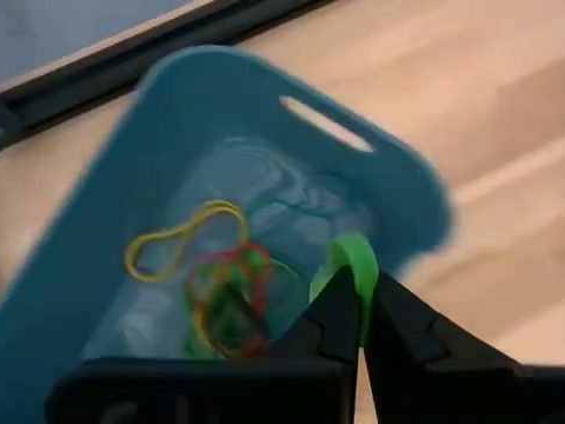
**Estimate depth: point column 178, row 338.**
About 22.5 cm from the camera.

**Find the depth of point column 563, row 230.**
Maybe 23.2 cm.

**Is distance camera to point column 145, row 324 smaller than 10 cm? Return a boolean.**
false

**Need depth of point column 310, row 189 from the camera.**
It's 23.3 cm away.

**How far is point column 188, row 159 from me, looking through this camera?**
22.4 cm.

